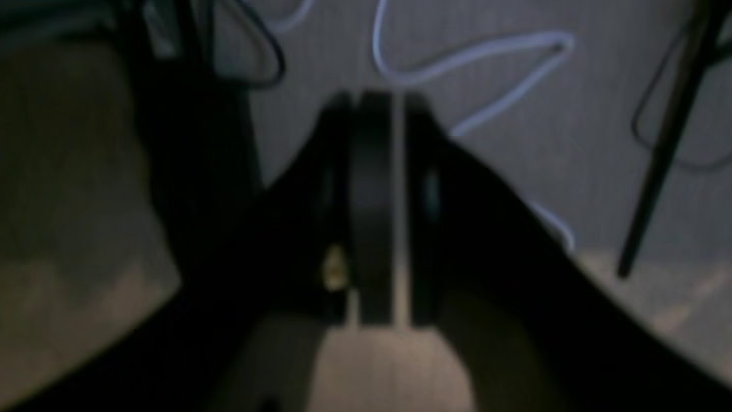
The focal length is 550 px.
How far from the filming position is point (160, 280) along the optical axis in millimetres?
756

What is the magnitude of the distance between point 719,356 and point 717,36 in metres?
0.519

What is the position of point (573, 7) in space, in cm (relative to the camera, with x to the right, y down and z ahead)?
(23.8, -22.7, 61.0)

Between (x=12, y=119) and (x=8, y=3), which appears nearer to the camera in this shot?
(x=8, y=3)

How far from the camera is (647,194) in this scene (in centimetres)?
72.0

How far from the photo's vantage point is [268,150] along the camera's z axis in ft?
2.183

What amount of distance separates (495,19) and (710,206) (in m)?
0.404

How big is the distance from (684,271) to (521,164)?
0.312 metres

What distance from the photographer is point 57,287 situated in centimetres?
75.2

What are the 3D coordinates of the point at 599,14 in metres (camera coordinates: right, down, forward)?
(0.271, -0.221, 0.615)

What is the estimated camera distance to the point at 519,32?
0.620m

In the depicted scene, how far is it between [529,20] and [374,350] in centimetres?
47.8

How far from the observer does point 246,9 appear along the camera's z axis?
23.28 inches

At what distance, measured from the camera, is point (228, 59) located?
2.016 feet

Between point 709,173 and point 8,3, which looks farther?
point 709,173

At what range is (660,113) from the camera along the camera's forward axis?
670 millimetres

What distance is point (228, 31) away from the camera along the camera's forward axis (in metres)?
0.601

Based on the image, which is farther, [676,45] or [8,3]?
[676,45]

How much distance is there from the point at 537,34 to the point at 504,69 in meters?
0.053

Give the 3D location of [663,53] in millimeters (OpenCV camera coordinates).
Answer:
(359, -183, 638)

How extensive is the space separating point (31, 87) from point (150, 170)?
15.8 centimetres
